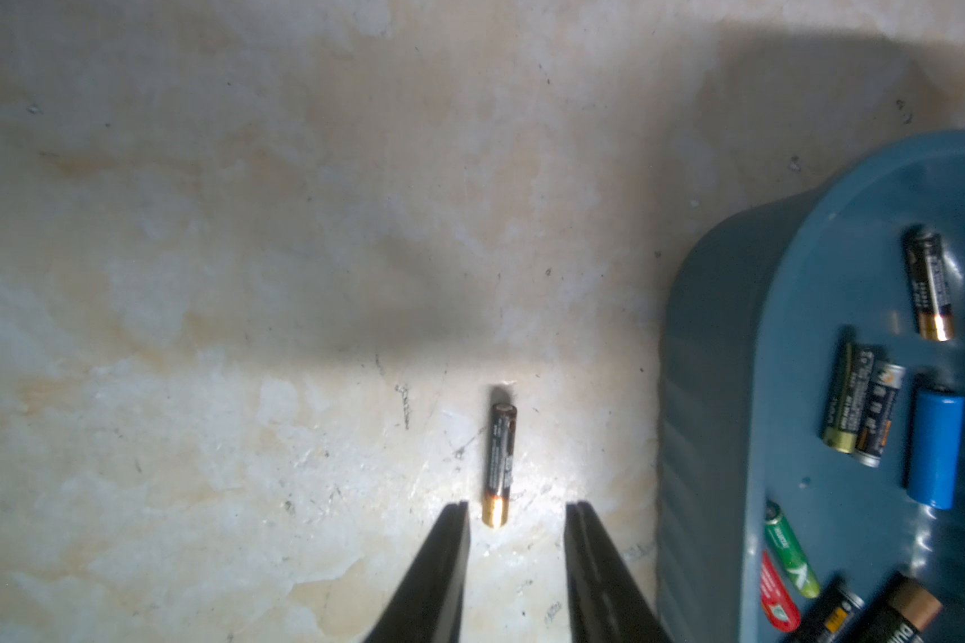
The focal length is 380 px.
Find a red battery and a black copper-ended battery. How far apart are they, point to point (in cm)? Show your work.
Red battery: at (778, 604), depth ≈ 15.7 cm
Black copper-ended battery: at (504, 414), depth ≈ 13.9 cm
Difference across the image ≈ 13.8 cm
Depth difference = 15.7 − 13.9 = 1.8 cm
Distance = √(difference across the image² + depth difference²) = √(13.8² + 1.8²) = 13.9 cm
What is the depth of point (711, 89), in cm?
14.5
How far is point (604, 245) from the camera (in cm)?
14.5
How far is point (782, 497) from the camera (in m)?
0.17
